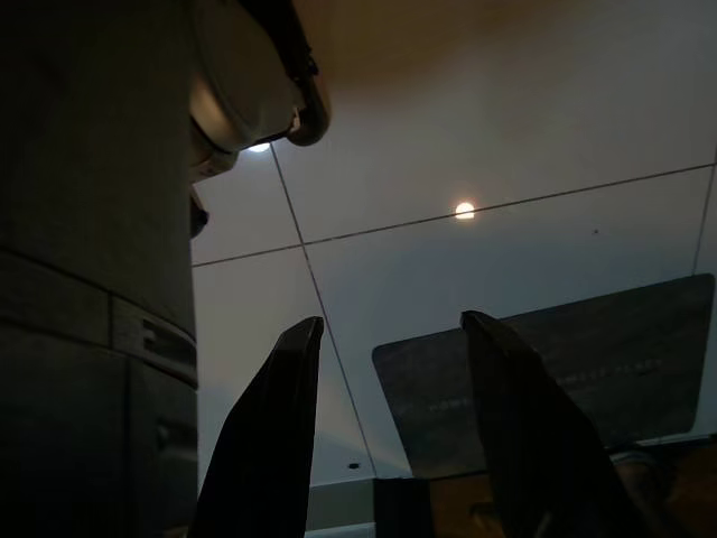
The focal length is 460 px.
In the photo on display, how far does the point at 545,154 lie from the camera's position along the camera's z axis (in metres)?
0.568

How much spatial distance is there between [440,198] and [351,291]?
0.188 metres

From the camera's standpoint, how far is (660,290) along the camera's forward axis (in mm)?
661

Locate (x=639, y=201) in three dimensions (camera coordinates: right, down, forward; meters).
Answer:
(0.371, -0.081, 0.596)

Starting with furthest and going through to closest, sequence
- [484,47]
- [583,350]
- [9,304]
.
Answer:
1. [583,350]
2. [484,47]
3. [9,304]

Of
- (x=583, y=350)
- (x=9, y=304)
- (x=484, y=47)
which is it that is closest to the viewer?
(x=9, y=304)

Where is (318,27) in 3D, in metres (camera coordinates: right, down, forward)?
(-0.044, -0.261, 0.502)

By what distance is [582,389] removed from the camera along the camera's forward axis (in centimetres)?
74.9

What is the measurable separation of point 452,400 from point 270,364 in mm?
741

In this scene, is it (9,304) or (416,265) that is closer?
(9,304)

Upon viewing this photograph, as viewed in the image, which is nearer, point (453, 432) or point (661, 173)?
point (661, 173)

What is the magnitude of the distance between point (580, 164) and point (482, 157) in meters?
0.127

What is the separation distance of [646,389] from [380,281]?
48.9 centimetres

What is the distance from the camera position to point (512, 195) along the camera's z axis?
59.4cm

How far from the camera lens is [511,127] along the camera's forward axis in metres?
0.553

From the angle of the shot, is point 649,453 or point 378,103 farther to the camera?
point 649,453

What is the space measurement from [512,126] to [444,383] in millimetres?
423

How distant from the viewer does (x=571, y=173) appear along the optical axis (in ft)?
1.901

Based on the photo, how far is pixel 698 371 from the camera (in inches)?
28.51

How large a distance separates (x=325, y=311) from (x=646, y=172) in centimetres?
47.4

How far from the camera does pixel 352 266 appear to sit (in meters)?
0.647

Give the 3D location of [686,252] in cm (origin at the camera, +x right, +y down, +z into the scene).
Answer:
(45.9, -1.3, 63.1)

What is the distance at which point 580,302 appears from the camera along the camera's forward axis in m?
0.672
